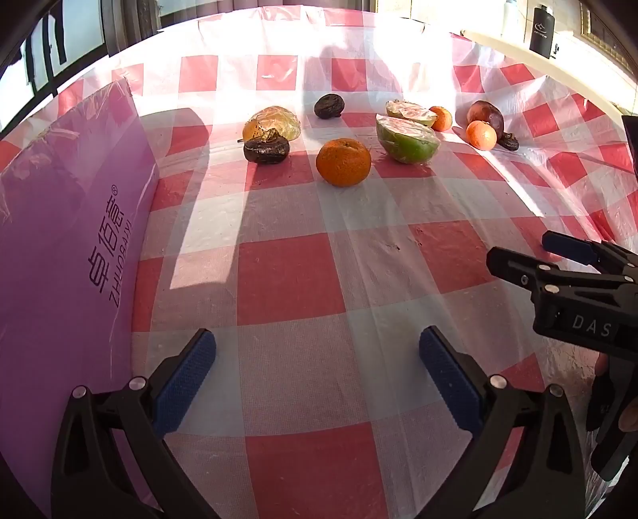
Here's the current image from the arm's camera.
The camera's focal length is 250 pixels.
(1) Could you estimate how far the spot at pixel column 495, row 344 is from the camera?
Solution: 4 inches
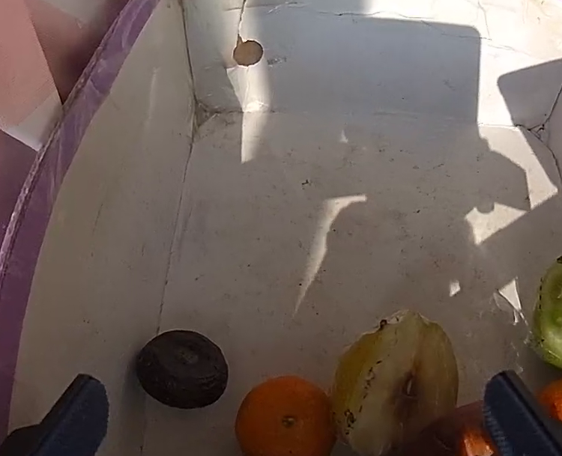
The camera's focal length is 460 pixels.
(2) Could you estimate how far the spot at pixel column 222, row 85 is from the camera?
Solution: 11 inches
